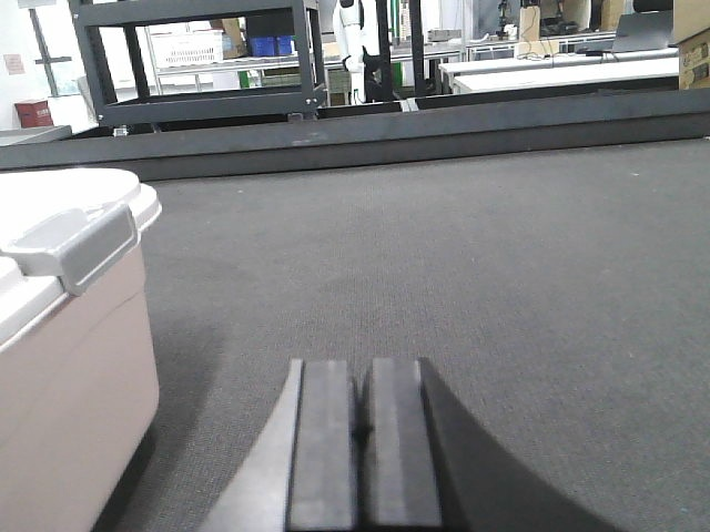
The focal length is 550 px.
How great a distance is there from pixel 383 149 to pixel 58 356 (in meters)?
0.734

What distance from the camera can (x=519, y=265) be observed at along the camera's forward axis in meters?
0.523

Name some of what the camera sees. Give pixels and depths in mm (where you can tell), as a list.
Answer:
- black metal rack (201, 57)
- grey latch (78, 247): 239 mm

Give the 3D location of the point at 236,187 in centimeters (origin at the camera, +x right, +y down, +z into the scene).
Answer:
(-18.6, -9.5, 87.3)

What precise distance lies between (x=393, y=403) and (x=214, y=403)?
0.302 meters

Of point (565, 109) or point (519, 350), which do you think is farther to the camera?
point (565, 109)

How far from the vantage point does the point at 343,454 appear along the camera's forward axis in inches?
3.25

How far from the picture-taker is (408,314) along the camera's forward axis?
1.499ft

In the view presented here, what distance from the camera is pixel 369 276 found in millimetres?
537

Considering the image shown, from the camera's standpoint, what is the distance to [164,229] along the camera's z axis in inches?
28.50

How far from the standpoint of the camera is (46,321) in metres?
0.229

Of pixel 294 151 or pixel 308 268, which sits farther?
pixel 294 151

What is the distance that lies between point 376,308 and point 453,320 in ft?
0.225

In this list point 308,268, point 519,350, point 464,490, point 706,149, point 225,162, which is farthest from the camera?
point 225,162

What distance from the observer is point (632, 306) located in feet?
1.418

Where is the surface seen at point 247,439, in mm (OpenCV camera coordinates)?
(-65, 117, 336)

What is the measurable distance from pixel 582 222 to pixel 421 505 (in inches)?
23.37

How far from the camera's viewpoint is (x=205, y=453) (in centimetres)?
32.6
